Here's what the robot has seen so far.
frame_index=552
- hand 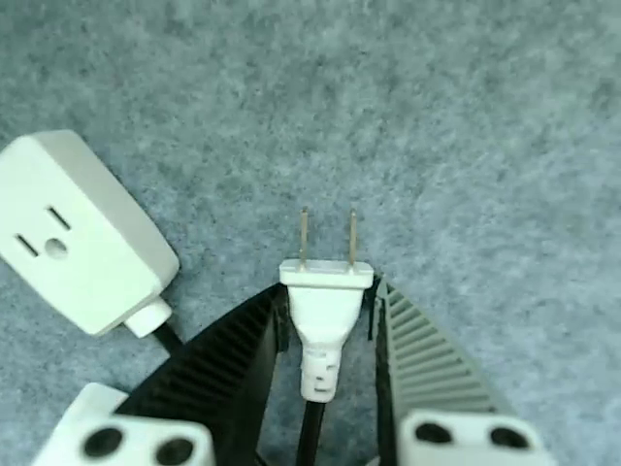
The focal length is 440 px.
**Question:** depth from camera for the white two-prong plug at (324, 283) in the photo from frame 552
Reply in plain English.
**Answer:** The white two-prong plug at (324, 283) in the photo from frame 552 is at a depth of 11.4 cm.

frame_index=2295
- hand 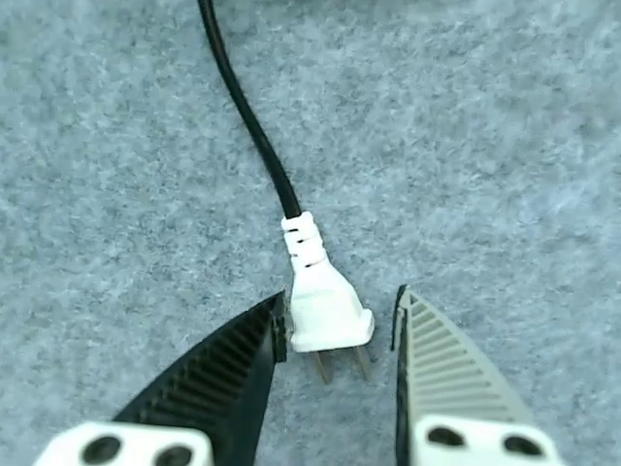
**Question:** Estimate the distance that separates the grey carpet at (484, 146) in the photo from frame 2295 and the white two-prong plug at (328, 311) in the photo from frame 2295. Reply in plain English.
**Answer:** The segment joining the grey carpet at (484, 146) in the photo from frame 2295 and the white two-prong plug at (328, 311) in the photo from frame 2295 has a length of 6.1 cm.

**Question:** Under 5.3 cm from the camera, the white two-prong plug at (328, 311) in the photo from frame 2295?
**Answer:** no

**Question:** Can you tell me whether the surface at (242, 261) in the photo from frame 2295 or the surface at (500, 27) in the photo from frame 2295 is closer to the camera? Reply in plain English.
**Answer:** Depth-wise, of the surface at (242, 261) in the photo from frame 2295 and the surface at (500, 27) in the photo from frame 2295, the nearer is the surface at (500, 27) in the photo from frame 2295.

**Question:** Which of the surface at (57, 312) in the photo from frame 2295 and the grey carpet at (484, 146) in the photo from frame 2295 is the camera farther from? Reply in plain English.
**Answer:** Depth comparison of the surface at (57, 312) in the photo from frame 2295 and the grey carpet at (484, 146) in the photo from frame 2295: the farther is the surface at (57, 312) in the photo from frame 2295.

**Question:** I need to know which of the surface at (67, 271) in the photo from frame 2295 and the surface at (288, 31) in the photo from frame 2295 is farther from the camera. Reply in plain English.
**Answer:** Comparing the surface at (67, 271) in the photo from frame 2295 with the surface at (288, 31) in the photo from frame 2295, the object at greater depth is the surface at (67, 271) in the photo from frame 2295.

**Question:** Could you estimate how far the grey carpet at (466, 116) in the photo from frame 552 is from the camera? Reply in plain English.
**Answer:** Measured from the camera, the grey carpet at (466, 116) in the photo from frame 552 is 11.1 cm away.

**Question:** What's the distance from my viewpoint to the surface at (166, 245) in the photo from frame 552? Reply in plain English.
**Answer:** The surface at (166, 245) in the photo from frame 552 lies at roughly 12.6 cm from the camera.

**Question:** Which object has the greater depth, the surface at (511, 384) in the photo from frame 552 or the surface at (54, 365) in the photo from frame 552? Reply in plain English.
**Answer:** For the surface at (511, 384) in the photo from frame 552 versus the surface at (54, 365) in the photo from frame 552, the deeper object is the surface at (54, 365) in the photo from frame 552.

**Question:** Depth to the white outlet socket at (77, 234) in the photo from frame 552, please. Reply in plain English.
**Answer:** The white outlet socket at (77, 234) in the photo from frame 552 has a depth from the camera of 10.9 cm.

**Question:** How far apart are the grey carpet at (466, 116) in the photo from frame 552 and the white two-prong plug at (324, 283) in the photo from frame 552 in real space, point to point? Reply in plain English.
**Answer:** Going straight from the grey carpet at (466, 116) in the photo from frame 552 to the white two-prong plug at (324, 283) in the photo from frame 552 covers 5.6 cm.

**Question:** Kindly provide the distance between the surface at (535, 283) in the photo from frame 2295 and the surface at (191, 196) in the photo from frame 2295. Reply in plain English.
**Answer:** The surface at (535, 283) in the photo from frame 2295 and the surface at (191, 196) in the photo from frame 2295 sit about 10.2 cm from each other.

